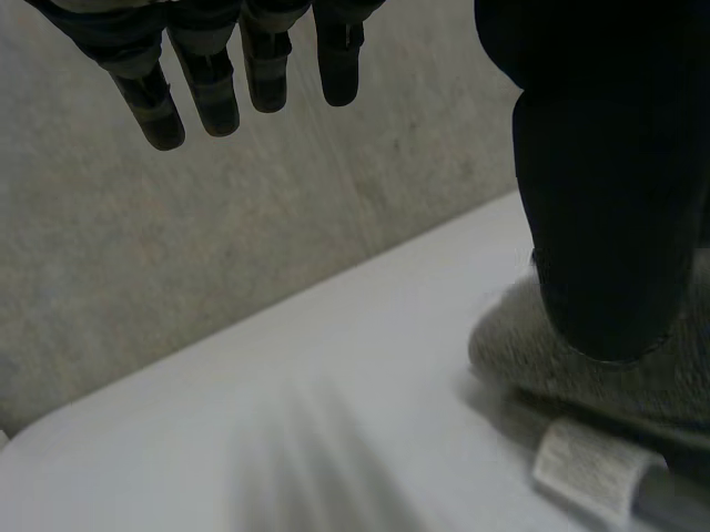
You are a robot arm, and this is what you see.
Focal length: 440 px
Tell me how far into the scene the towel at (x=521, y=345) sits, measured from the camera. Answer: 242 millimetres
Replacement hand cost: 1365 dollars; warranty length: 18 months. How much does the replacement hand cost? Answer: 1365 dollars
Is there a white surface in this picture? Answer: Yes, a smooth white surface runs across the lower part of the picture.
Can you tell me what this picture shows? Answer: A dark robotic hand reaches over a white surface where a fuzzy grey cloth-like item lies at the right, with a mottled grey floor-like area beyond.
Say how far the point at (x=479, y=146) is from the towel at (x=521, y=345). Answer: 584 millimetres
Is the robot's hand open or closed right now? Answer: It looks open.
